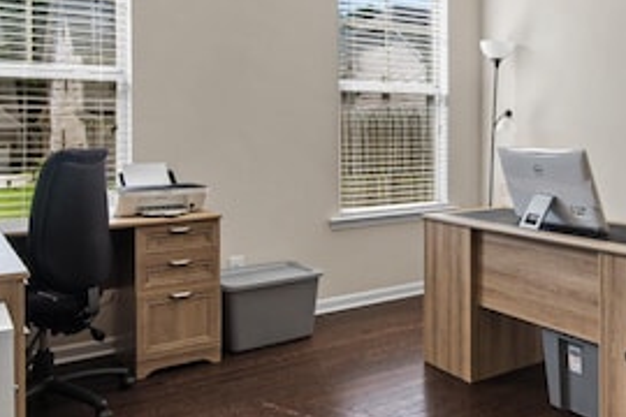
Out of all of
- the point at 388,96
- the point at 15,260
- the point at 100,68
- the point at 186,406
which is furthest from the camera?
the point at 388,96

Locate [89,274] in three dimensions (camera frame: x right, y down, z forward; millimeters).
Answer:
(-930, 270, 3377)

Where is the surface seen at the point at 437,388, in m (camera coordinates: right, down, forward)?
(0.61, 0.86, 3.35)

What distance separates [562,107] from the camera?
4.43m

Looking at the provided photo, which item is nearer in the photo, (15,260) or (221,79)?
(15,260)

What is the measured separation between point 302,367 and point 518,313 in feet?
4.21

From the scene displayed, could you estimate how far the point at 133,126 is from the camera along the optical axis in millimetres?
4208

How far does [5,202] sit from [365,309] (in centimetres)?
221

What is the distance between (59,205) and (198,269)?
0.87m

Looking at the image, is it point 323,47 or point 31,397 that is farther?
point 323,47

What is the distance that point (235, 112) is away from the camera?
444 centimetres

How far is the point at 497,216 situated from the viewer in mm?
3361

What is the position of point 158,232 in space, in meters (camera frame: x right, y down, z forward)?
(-0.74, 0.11, 3.82)

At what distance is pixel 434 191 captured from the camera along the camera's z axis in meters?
5.27

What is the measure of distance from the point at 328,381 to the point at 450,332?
65 cm

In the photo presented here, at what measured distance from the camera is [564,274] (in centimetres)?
275

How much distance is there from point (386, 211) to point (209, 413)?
6.94 ft

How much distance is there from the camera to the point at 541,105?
15.1 ft

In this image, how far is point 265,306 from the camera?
414cm

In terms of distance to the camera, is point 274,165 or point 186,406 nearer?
point 186,406

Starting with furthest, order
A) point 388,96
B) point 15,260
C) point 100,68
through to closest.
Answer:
point 388,96
point 100,68
point 15,260

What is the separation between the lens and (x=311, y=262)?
477 centimetres

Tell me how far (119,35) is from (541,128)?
2742 mm
